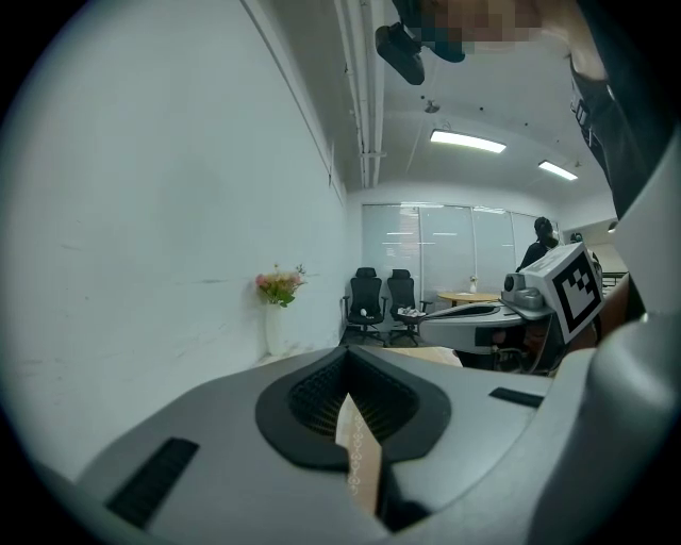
Question: What's the depth to point (396, 262)?
A. 5.0 ft
B. 8.6 ft
C. 14.7 ft
D. 3.0 ft
Answer: B

Question: What's the camera depth reading for point (399, 249)?
A. 52.2 ft
B. 28.6 ft
C. 8.6 ft
D. 15.6 ft
Answer: C

Question: Distance from camera to point (355, 263): does it exceed 19 ft?
A. Yes
B. No
Answer: B

Question: Can you tell how far point (268, 225) is from the camera?
A. 1.0 ft
B. 2.1 ft
C. 4.4 ft
D. 0.5 ft
Answer: B

Question: Would you say point (343, 241) sits under 16 ft away from the camera?
A. Yes
B. No
Answer: A

Question: Compute the depth of point (465, 260) in camera coordinates.
A. 7.8 ft
B. 5.0 ft
C. 12.3 ft
D. 19.2 ft
Answer: A

Question: Taking depth into account, what's the distance between point (396, 262) and point (465, 260)?
A. 2.2 ft
B. 4.2 ft
Answer: B

